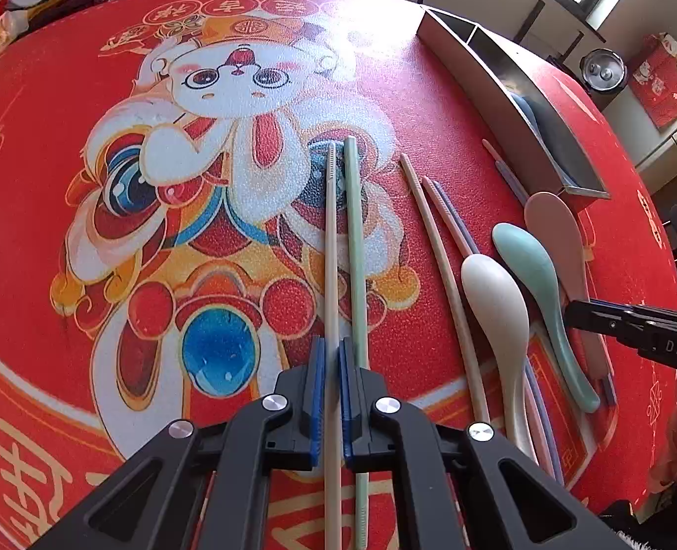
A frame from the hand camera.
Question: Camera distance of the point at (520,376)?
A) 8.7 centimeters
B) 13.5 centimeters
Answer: B)

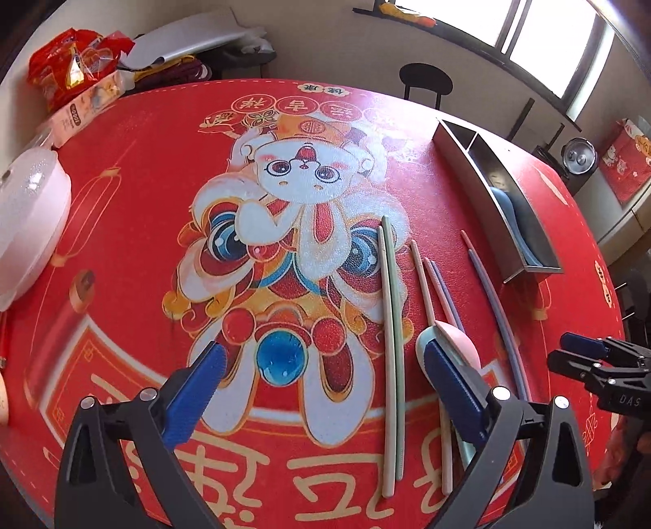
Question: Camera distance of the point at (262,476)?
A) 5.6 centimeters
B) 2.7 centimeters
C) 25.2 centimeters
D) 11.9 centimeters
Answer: D)

